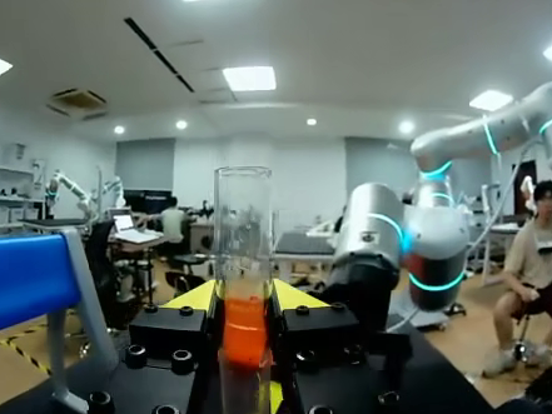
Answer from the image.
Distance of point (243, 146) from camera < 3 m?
No.
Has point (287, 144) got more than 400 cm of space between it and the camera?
Yes.
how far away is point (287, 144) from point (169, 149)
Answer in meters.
2.532 m.
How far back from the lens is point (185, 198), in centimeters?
532.7 cm.
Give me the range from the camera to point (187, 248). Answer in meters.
4.313 m.
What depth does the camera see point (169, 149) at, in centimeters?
533.0 cm.
